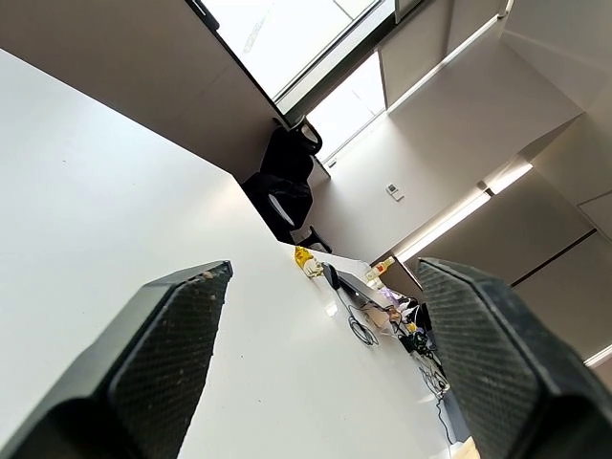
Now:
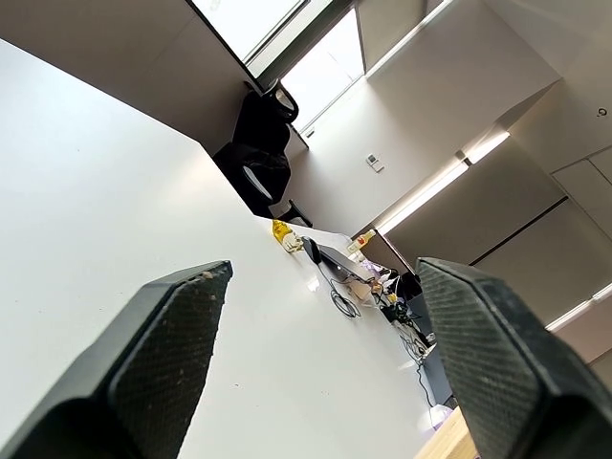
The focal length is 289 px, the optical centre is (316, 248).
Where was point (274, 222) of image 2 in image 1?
[297, 248]
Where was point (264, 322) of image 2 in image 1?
[285, 343]
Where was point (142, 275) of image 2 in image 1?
hidden
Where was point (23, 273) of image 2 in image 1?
[94, 287]
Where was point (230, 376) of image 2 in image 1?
[254, 390]
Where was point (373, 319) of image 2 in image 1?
[391, 348]
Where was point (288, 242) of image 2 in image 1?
[309, 267]
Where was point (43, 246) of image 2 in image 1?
[109, 266]
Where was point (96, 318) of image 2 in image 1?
hidden
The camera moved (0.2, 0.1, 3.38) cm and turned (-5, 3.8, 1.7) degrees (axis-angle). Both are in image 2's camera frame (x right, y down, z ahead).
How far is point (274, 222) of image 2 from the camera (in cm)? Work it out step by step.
Same point in image 1: (297, 248)
Lens distortion: small
With the camera's turn undone = (297, 248) rotated by (5, -3.8, -1.7) degrees = (277, 223)
Parallax in x = 277 - 274 = 3 px, too small to triangulate
Depth ≈ 73.3 cm
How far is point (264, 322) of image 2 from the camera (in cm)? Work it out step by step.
Same point in image 1: (285, 343)
Lens distortion: small
With the camera's turn undone = (285, 343) rotated by (5, -3.8, -1.7) degrees = (269, 318)
Parallax in x = 269 - 264 = 5 px, too small to triangulate
Depth ≈ 41.8 cm
